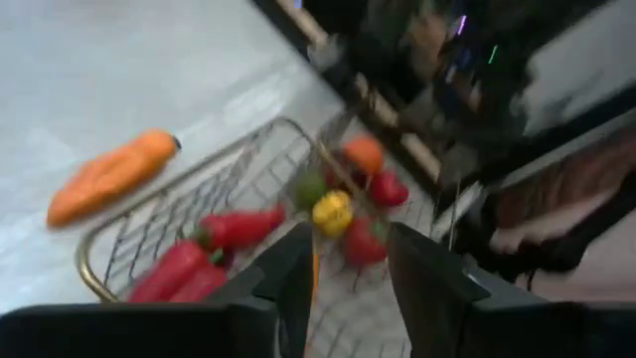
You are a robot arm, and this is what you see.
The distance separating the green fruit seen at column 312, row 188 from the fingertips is 33 cm.
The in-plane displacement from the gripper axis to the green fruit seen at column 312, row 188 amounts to 2 cm to the left and 10 cm down.
